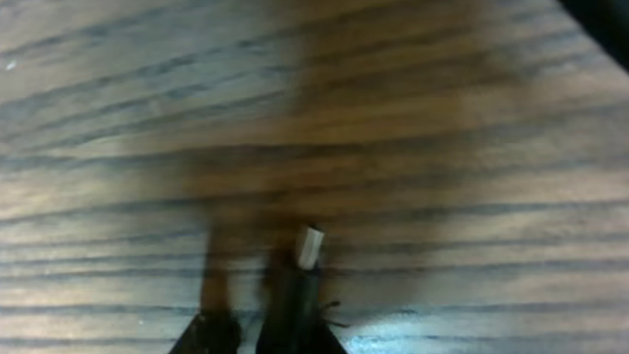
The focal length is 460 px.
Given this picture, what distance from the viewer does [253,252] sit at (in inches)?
3.52

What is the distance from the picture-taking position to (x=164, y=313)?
0.097 m

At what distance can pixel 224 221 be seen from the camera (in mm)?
87

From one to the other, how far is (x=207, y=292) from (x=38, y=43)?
0.057 metres

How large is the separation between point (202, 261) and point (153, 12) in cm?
4.8

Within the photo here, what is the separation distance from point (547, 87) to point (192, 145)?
5.9cm

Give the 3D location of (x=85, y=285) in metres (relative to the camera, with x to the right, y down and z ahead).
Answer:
(-0.049, 0.023, 0.094)

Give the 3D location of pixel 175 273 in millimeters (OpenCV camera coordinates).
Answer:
(-29, 20, 92)

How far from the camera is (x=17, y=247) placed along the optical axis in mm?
90

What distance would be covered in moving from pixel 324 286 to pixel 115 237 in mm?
43

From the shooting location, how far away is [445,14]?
0.071 m

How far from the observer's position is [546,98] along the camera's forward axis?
7.6cm

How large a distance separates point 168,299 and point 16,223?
35 millimetres

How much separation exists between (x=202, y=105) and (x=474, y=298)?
0.063 metres

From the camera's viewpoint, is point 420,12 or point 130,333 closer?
point 420,12

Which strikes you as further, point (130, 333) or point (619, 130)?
point (130, 333)

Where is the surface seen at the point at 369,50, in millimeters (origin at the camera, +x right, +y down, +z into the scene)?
(8, -20, 73)

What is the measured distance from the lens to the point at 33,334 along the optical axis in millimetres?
100

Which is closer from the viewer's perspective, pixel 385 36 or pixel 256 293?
pixel 385 36

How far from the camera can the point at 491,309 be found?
9.4 cm

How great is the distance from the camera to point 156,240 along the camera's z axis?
0.292 ft
